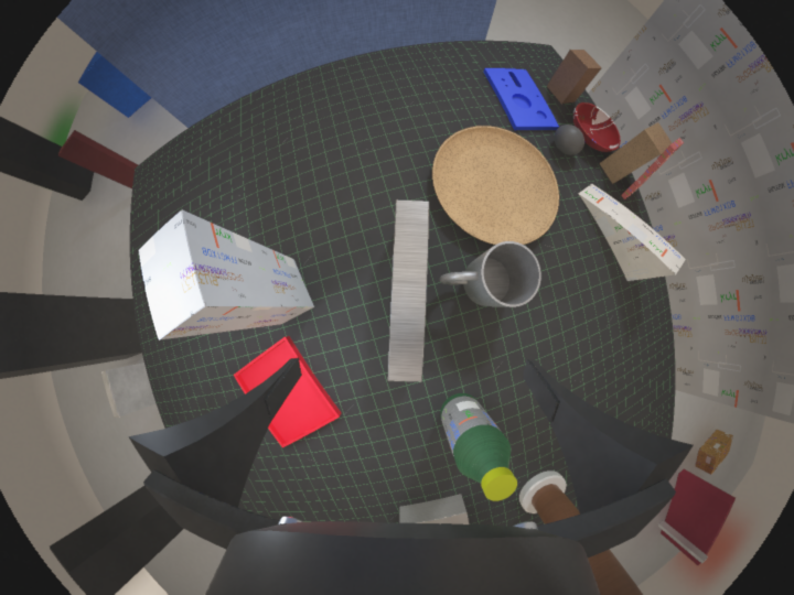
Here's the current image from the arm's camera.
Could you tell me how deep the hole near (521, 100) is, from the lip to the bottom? 0.010 m
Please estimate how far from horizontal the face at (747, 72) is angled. 90 deg
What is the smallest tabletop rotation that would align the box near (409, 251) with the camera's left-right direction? 87 deg
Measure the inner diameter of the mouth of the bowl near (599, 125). 0.105 m
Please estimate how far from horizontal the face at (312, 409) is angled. 0 deg
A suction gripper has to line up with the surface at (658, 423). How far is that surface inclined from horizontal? 0 deg
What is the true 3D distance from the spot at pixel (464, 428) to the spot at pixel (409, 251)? 0.200 m
